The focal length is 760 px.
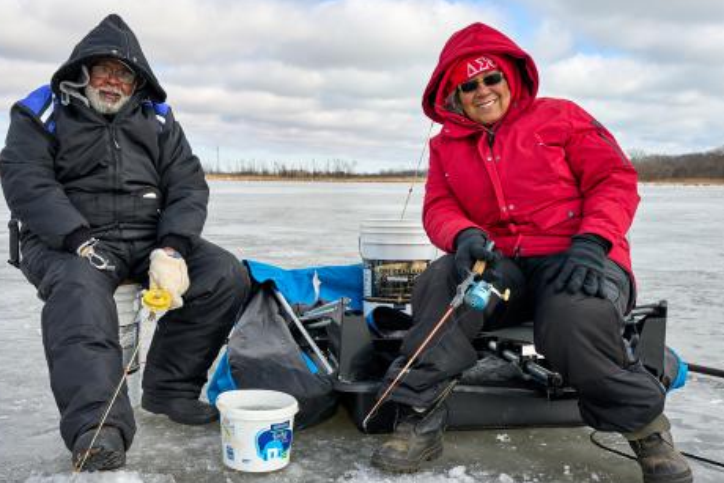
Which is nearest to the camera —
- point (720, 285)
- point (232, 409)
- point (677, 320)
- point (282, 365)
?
point (232, 409)

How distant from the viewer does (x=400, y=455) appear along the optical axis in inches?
97.5

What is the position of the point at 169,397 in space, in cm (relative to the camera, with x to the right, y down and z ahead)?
(-78, 63, 298)

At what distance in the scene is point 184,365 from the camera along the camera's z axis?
2.99 m

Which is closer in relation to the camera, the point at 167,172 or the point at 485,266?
the point at 485,266

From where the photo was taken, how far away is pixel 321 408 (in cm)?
289

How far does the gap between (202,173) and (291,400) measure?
112 centimetres

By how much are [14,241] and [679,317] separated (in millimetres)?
4295

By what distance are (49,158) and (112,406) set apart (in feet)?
3.46

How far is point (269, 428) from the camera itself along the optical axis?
2389 millimetres

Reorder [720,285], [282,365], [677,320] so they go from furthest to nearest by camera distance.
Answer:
[720,285] > [677,320] > [282,365]

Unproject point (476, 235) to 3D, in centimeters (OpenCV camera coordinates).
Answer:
(39, -2, 266)

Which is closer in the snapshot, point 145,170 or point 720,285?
point 145,170

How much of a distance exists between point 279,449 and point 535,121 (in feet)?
4.96

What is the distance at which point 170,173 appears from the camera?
3.12m

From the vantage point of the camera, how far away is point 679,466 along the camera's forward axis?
7.82ft

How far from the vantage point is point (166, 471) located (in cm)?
242

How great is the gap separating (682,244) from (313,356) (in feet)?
30.2

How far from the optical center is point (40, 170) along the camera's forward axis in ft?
9.15

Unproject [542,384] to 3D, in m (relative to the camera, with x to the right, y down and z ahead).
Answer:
(0.66, 0.53, 2.81)

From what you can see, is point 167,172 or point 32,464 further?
point 167,172

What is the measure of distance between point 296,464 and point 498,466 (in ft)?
2.25

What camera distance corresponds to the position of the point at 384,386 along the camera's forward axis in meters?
2.66
